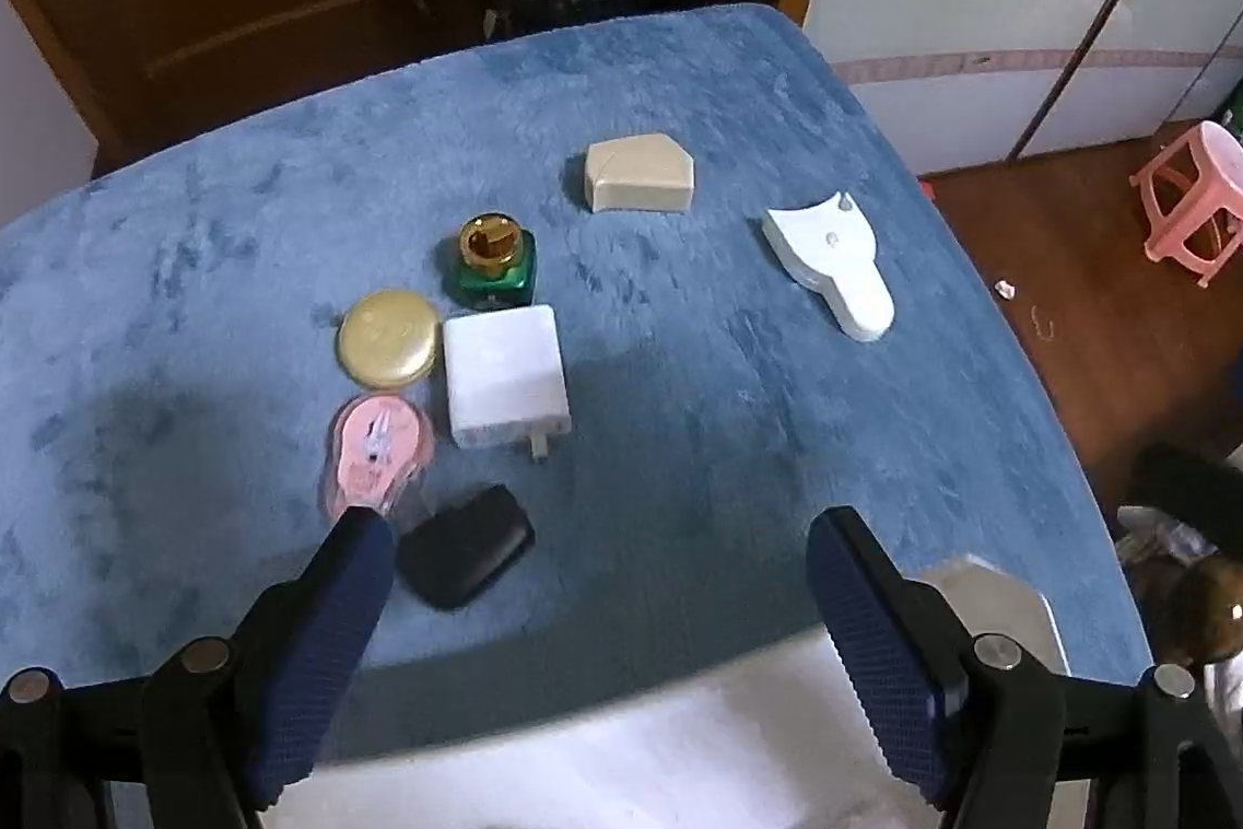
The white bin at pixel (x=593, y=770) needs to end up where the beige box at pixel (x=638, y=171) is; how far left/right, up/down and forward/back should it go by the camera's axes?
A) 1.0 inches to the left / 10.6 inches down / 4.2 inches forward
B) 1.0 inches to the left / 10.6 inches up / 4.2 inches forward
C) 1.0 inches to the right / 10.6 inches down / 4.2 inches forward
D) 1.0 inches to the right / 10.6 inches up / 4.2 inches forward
D) 1.0 inches to the right / 10.6 inches up / 4.2 inches forward
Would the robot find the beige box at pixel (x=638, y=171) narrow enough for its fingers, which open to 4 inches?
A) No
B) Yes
B) Yes
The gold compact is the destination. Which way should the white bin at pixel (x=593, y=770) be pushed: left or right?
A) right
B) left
B) left
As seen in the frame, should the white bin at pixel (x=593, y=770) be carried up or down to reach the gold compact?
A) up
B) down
A) up
